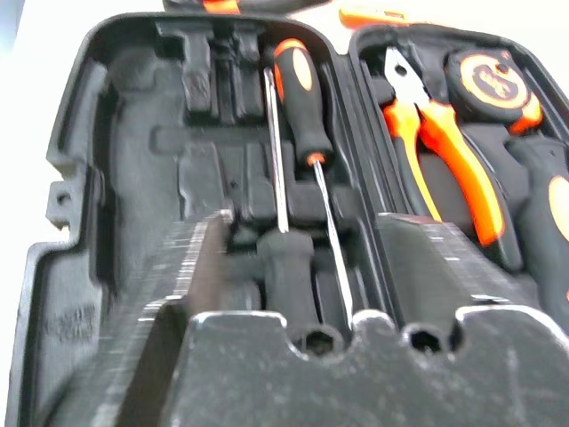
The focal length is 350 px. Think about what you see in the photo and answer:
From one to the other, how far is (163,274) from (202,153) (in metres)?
0.107

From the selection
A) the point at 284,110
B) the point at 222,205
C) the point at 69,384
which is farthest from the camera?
the point at 284,110

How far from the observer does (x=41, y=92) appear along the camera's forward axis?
198 mm

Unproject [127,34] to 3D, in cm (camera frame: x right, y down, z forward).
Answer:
(-8.9, -10.3, 20.2)

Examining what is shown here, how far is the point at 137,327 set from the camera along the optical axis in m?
0.066

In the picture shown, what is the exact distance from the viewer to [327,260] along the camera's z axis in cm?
16.2

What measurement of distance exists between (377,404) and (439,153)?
0.178 m

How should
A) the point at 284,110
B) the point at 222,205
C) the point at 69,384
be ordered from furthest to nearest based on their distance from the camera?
the point at 284,110
the point at 222,205
the point at 69,384

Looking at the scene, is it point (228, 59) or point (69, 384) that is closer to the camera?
point (69, 384)

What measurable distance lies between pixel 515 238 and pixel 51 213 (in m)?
0.207

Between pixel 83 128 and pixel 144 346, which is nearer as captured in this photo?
pixel 144 346

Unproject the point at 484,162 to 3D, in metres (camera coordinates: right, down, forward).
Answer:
(0.109, -0.027, 0.188)

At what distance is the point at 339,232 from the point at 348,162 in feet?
0.125

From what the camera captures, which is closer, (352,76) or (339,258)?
(339,258)

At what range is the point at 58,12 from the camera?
0.232m

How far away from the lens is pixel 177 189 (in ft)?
0.529

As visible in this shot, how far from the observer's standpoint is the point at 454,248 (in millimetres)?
73

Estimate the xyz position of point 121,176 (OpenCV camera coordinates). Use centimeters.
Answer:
(-8.0, -1.8, 17.5)

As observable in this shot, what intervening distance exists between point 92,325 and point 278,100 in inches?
5.80

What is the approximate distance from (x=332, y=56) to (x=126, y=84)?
0.120 m

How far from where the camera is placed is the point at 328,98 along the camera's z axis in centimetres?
20.0

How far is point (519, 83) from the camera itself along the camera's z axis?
0.224 metres

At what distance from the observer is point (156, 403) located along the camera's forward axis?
0.203 ft
